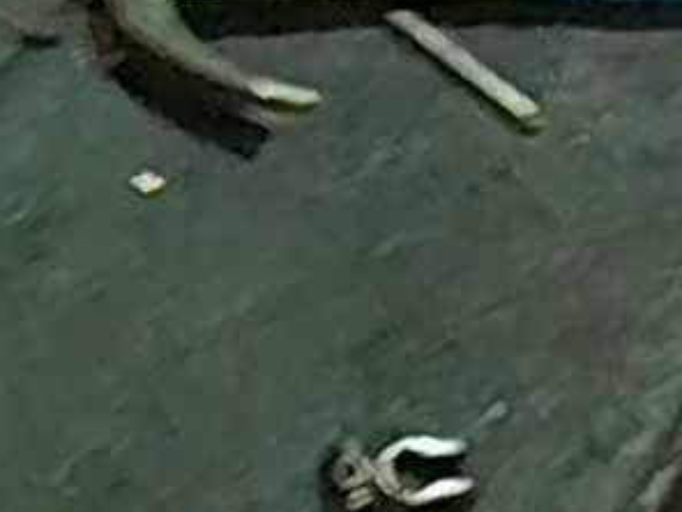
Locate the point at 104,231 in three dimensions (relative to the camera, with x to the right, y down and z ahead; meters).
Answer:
(-0.087, -0.009, 0.646)

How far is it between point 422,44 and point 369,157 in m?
0.050

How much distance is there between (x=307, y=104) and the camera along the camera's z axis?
66.6 centimetres

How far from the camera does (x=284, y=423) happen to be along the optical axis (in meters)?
0.622

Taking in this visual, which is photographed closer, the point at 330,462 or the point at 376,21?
the point at 330,462

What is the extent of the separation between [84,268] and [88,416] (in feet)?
0.183

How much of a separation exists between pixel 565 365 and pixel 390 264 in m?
0.072

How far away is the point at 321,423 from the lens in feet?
2.040

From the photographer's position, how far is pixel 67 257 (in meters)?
0.641

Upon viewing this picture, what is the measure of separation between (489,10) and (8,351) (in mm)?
225

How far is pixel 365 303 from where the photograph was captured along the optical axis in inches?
25.19

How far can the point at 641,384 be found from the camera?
63.8 centimetres

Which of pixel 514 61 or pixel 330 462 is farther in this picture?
pixel 514 61

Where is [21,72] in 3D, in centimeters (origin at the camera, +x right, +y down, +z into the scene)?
(-12.0, -6.9, 65.8)

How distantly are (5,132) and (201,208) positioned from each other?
0.257 feet

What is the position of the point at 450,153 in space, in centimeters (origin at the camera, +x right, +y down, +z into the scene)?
(4.1, -3.8, 66.3)

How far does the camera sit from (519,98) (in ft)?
2.189

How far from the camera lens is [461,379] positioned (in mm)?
631

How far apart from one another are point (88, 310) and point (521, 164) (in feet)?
0.555

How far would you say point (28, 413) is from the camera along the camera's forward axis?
0.615 m
